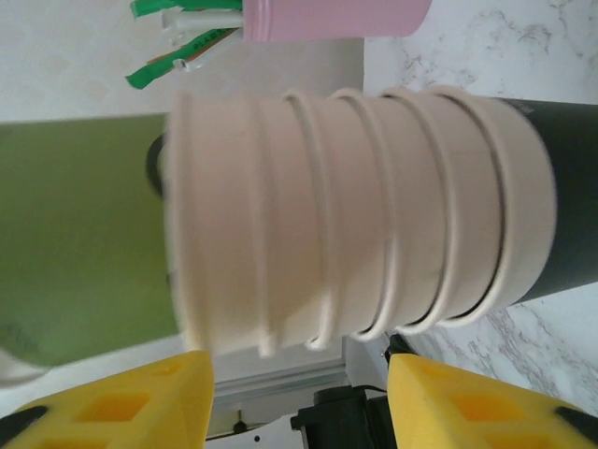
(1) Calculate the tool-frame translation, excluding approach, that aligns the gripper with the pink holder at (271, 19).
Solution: left by 2.6 cm; up by 10.2 cm
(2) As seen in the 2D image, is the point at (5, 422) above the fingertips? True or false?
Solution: false
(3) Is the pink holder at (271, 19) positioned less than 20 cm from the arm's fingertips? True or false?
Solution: false
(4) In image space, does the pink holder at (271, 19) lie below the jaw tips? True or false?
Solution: false
